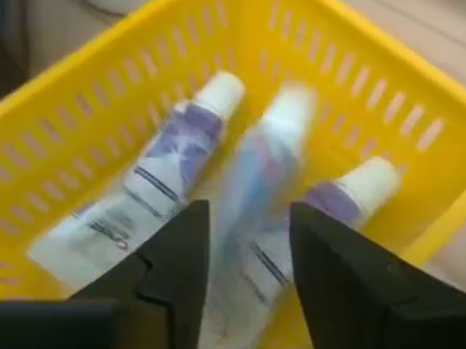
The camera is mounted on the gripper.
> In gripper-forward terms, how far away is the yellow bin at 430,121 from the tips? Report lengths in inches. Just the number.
1.1
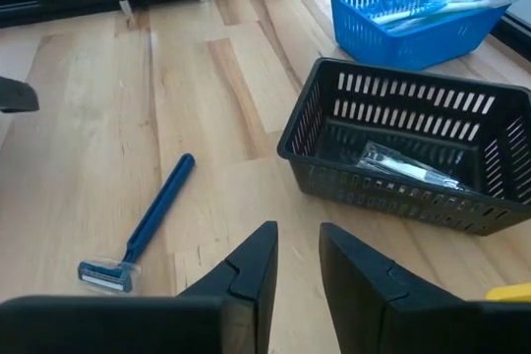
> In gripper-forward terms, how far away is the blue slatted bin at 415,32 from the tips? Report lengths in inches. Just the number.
8.4
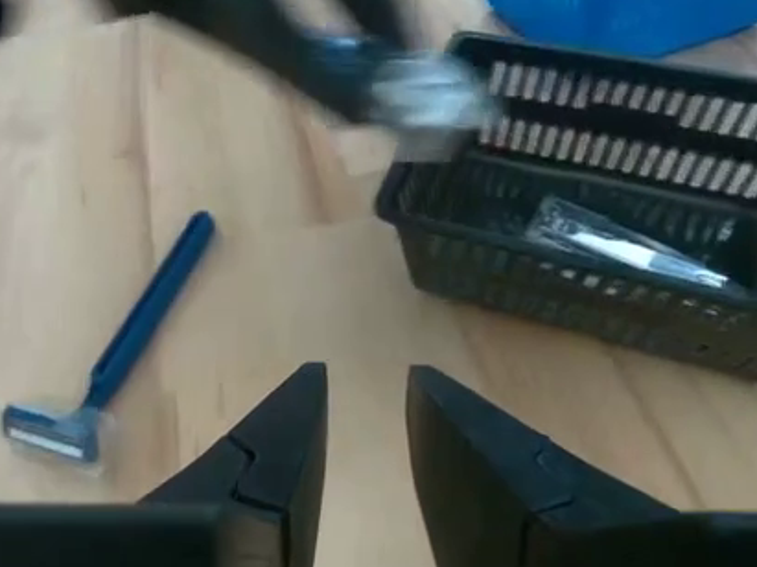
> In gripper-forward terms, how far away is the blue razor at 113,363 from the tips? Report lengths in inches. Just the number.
3.9
